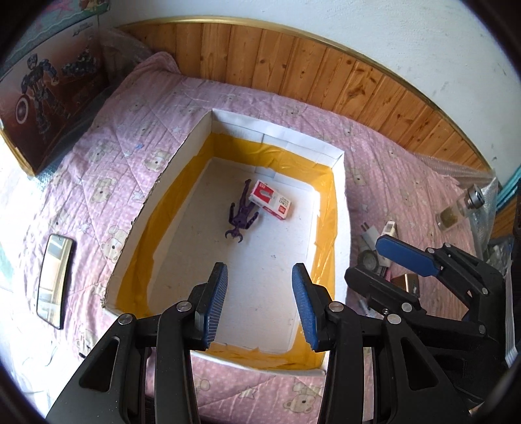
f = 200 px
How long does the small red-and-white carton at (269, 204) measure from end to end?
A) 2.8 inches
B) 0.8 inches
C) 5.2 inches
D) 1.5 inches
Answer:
A
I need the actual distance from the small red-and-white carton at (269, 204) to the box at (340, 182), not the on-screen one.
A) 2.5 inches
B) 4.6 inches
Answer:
B
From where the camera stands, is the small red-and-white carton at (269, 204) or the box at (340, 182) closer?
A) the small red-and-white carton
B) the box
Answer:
B
